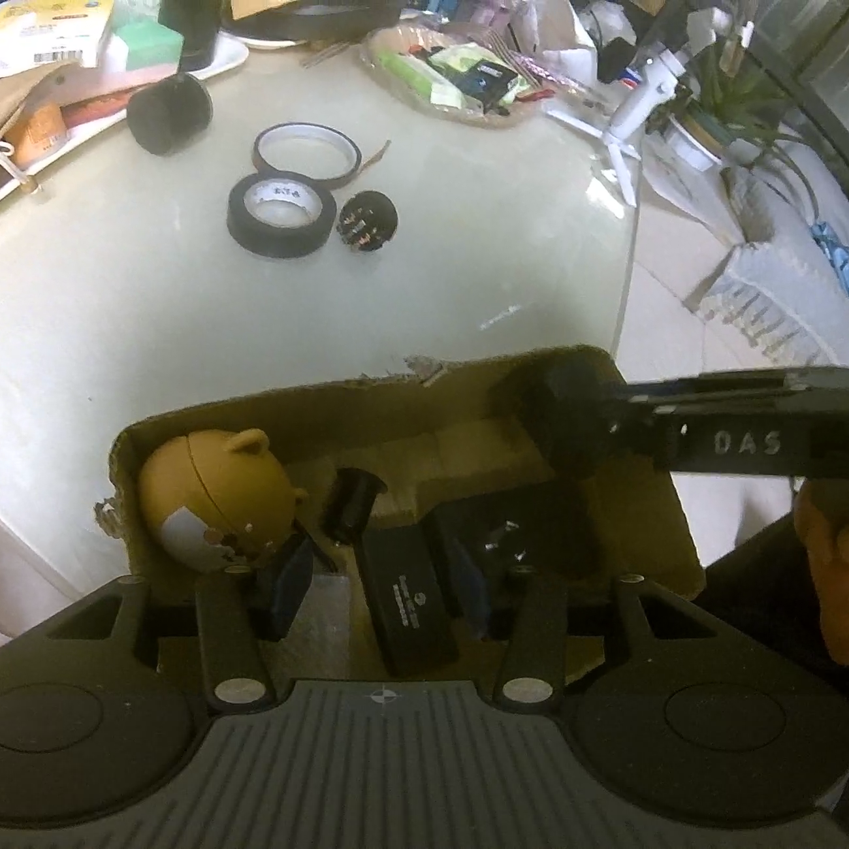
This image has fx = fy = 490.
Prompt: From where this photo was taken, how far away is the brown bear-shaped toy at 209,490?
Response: 14.8 centimetres

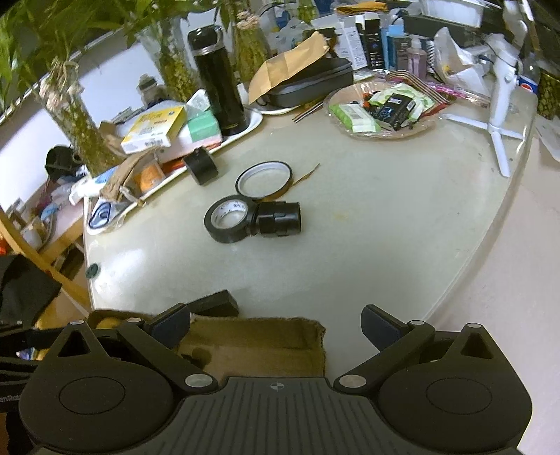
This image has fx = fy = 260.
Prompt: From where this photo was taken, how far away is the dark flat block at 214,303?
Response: 25.3 centimetres

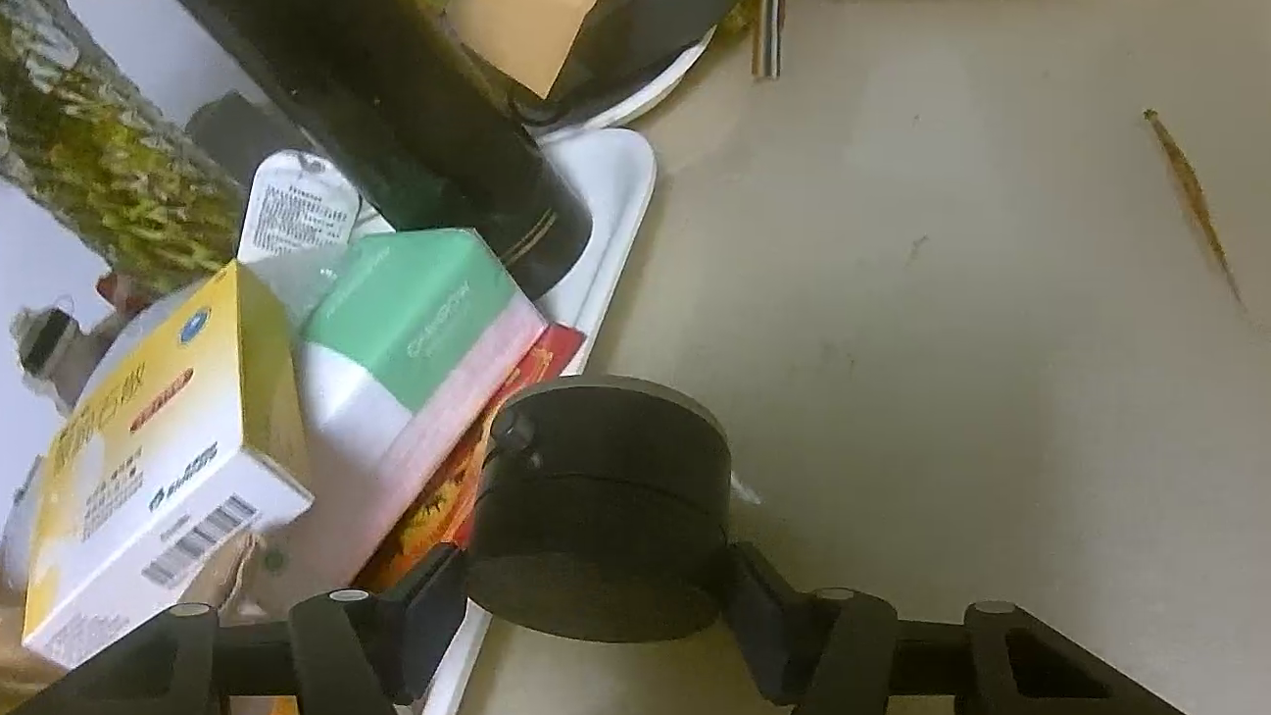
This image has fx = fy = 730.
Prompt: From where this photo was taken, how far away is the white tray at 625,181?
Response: 27.9 centimetres

